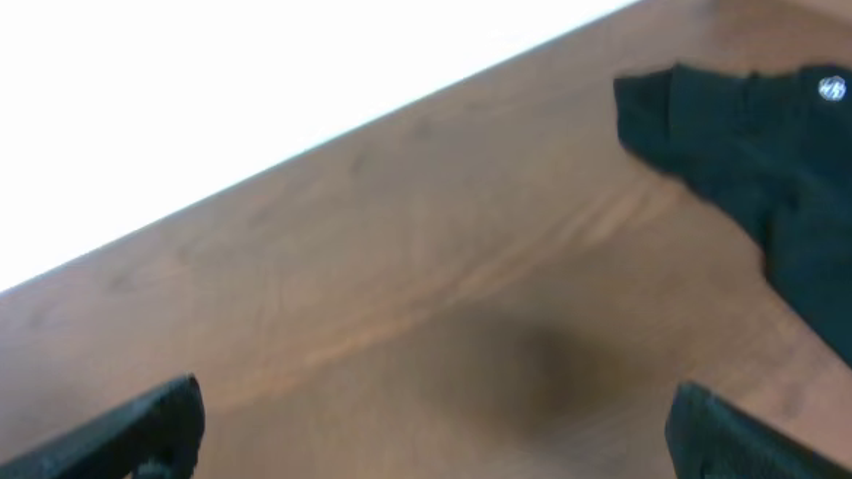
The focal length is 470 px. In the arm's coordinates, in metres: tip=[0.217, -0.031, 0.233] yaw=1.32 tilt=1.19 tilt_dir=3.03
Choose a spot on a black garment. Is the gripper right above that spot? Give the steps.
Black garment: pixel (784, 152)
Spot straight below the gripper: below the picture
Offset right in the picture ≈ 0.223 m
Offset up in the picture ≈ 0.279 m
Picture right, in the arm's axes = (cos(yaw), sin(yaw)) = (cos(1.32), sin(1.32)) = (0.248, 0.969)
Picture up, in the arm's axes = (-sin(yaw), cos(yaw)) = (-0.969, 0.248)
Move = offset right * picture right + offset up * picture up = 0.223 * (0.248, 0.969) + 0.279 * (-0.969, 0.248) = (-0.215, 0.285) m
Goal = tip + move = (0.217, -0.031) + (-0.215, 0.285) = (0.002, 0.254) m
Length of the move = sqrt((-0.215)^2 + 0.285^2) = 0.357 m
Lined up (within 0.02 m)? 0.357 >= 0.02, so no
